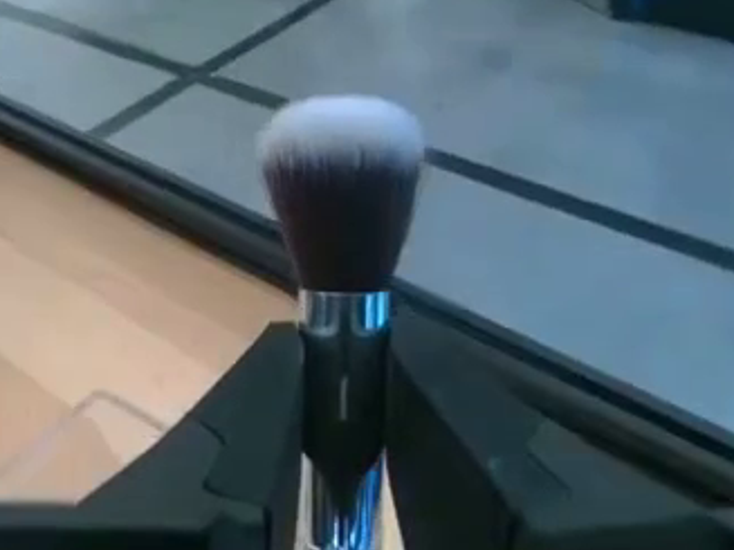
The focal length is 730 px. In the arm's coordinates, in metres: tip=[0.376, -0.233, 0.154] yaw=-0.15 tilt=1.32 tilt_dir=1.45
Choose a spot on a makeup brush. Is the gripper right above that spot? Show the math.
Makeup brush: at (337, 180)
Spot straight below the gripper: (338, 368)
Gap right in the picture: about 0.001 m
Gap up in the picture: about -0.001 m
Picture right, in the arm's axes = (cos(yaw), sin(yaw)) = (cos(-0.15), sin(-0.15)) = (0.989, -0.149)
Picture up, in the arm's axes = (-sin(yaw), cos(yaw)) = (0.149, 0.989)
Move = gap right * picture right + gap up * picture up = 0.001 * (0.989, -0.149) + (-0.001) * (0.149, 0.989) = (0.001, -0.001) m
Target = tip + move = (0.376, -0.233) + (0.001, -0.001) = (0.377, -0.234) m
Length of the move = sqrt(0.001^2 + (-0.001)^2) = 0.001 m
Lined up (within 0.02 m)? 0.001 < 0.02, so yes
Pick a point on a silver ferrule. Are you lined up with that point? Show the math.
Silver ferrule: at (344, 328)
Spot straight below the gripper: (338, 368)
Gap right in the picture: about 0.001 m
Gap up in the picture: about -0.008 m, after correcting for the viewing angle (in raw pixels, the point is above the landing spot)
Picture right, in the arm's axes = (cos(yaw), sin(yaw)) = (cos(-0.15), sin(-0.15)) = (0.989, -0.149)
Picture up, in the arm's axes = (-sin(yaw), cos(yaw)) = (0.149, 0.989)
Move = gap right * picture right + gap up * picture up = 0.001 * (0.989, -0.149) + (-0.008) * (0.149, 0.989) = (0.000, -0.008) m
Target = tip + move = (0.376, -0.233) + (0.000, -0.008) = (0.376, -0.241) m
Length of the move = sqrt(0.000^2 + (-0.008)^2) = 0.008 m
Lined up (within 0.02 m)? 0.008 < 0.02, so yes
